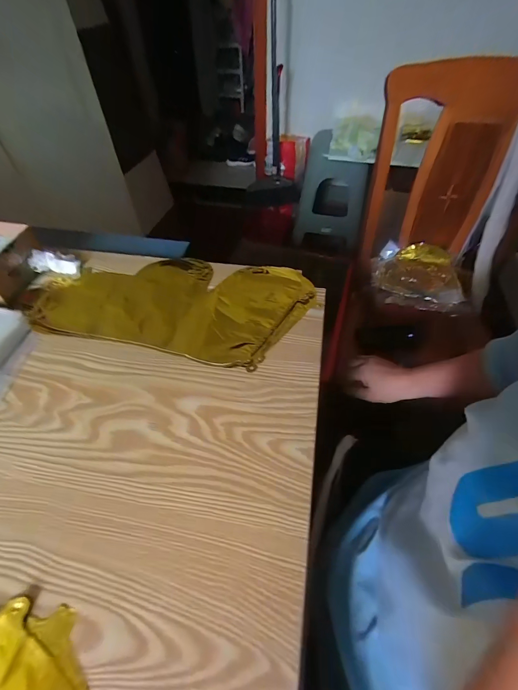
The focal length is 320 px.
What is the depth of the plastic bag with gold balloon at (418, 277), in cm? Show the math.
Opposite edges: (371, 284), (461, 284)
Actual size ≈ 25.2 cm
Apparent size = 461 - 371 = 90 px
Distance from the camera = focal length · actual size / apparent size = 320 · 25.2 / 90 = 89.6 cm
